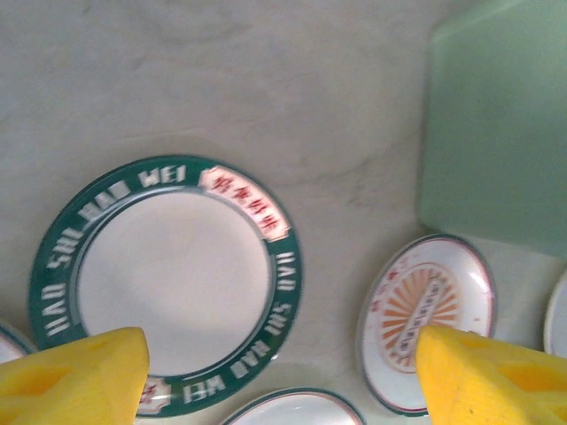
left or right of the jaws: the HAO WEI plate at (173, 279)
Reply in plain English. Pretty sure it's left.
